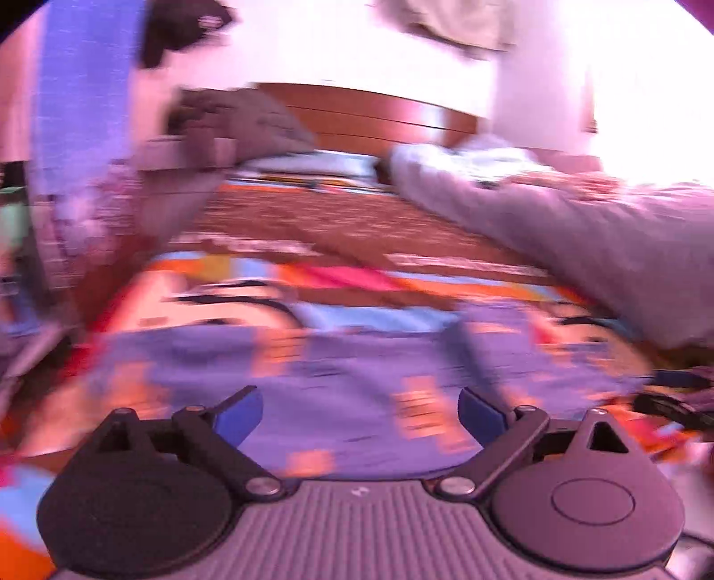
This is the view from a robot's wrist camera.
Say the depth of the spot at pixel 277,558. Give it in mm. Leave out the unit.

38

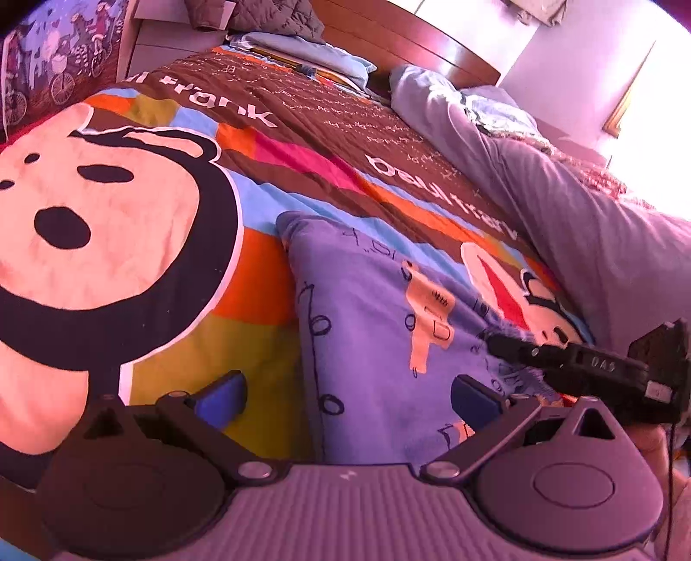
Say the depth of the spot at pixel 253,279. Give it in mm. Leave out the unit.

193

